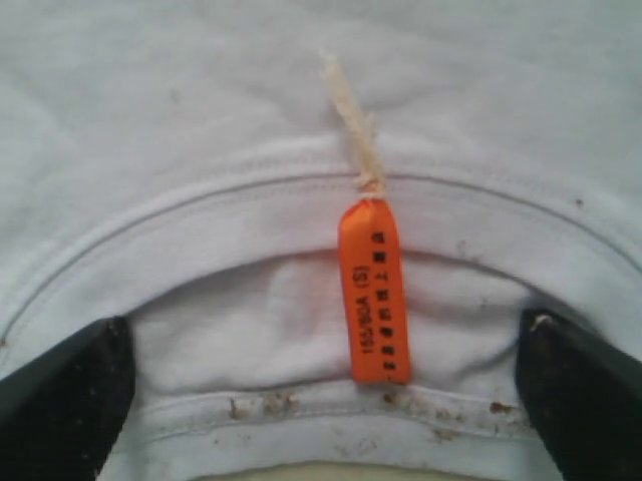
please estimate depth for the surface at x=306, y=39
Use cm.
The surface at x=306, y=39 sits 10.5 centimeters from the camera.

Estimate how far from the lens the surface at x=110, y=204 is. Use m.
From the viewpoint of this photo, the surface at x=110, y=204 is 0.115 meters away.

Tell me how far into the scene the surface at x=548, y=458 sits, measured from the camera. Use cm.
Measured from the camera, the surface at x=548, y=458 is 12.9 centimeters away.

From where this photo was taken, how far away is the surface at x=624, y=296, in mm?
From the lens, the surface at x=624, y=296 is about 117 millimeters away.

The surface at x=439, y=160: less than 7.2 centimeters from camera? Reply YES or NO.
NO

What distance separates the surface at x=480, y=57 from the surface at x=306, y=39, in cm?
The straight-line distance between the surface at x=480, y=57 and the surface at x=306, y=39 is 3.7 centimeters.

